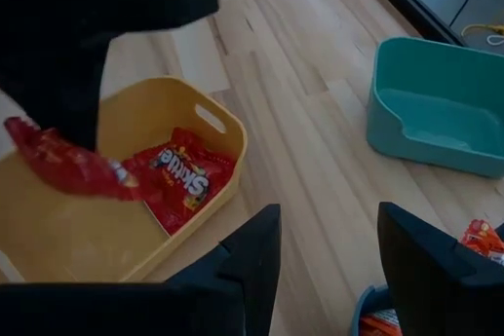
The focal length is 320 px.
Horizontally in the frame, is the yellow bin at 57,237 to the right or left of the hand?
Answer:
left
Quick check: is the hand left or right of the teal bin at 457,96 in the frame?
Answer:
left
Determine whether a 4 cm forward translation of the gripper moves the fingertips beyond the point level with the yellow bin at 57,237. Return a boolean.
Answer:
False
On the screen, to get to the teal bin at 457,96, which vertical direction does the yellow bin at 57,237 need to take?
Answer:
up
